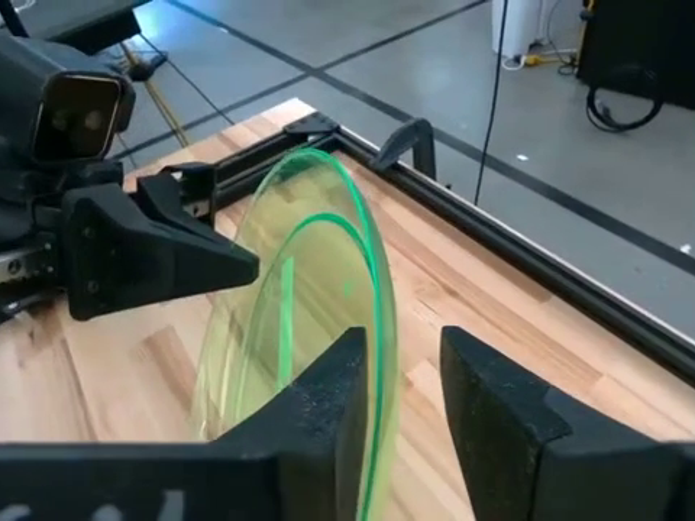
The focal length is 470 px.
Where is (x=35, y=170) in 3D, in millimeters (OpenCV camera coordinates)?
(-137, -40, 211)

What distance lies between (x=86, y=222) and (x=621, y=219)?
6.184 ft

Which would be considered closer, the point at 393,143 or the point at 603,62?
the point at 393,143

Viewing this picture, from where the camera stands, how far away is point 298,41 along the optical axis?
133.55 inches

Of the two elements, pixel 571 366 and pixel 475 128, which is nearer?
pixel 571 366

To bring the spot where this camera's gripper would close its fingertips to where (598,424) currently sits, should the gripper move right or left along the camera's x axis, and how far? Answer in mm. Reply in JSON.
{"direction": "right", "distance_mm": 19}

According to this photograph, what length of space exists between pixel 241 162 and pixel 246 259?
1.523 feet

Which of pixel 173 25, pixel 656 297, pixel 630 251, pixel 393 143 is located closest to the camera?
pixel 393 143

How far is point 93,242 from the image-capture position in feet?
0.670

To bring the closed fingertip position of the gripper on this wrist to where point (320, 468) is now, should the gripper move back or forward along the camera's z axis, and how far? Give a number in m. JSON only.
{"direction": "back", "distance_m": 0.057}

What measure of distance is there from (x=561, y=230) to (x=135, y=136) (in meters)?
2.178

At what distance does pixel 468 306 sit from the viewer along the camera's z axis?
1.411ft

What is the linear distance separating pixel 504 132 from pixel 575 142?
1.062 feet

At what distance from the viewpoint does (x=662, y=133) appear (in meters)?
2.040

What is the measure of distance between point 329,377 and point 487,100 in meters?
2.634

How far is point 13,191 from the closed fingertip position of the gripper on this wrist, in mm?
189

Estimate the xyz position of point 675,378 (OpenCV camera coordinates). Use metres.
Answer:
(0.253, 0.091, 0.351)

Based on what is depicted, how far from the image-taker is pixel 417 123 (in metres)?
0.590

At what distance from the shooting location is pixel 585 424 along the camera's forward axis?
2.40 inches

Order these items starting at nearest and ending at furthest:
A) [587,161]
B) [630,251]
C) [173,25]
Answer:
[630,251] < [587,161] < [173,25]

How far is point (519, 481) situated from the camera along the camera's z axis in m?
0.064

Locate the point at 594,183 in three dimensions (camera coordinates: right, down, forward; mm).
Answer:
(1002, -314, 1873)

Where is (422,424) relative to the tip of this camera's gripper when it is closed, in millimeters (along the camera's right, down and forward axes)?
(43, 106, 249)

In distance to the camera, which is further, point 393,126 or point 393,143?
point 393,126

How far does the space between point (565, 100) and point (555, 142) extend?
401 millimetres

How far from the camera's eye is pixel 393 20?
135.06 inches

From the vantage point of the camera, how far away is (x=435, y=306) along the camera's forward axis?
0.436 metres
